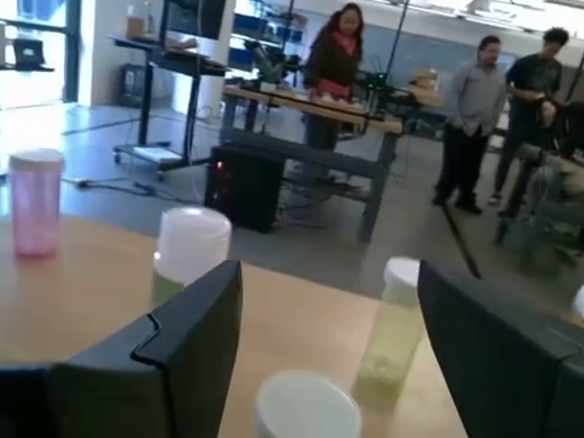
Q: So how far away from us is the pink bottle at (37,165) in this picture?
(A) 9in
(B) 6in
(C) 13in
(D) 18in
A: (A)
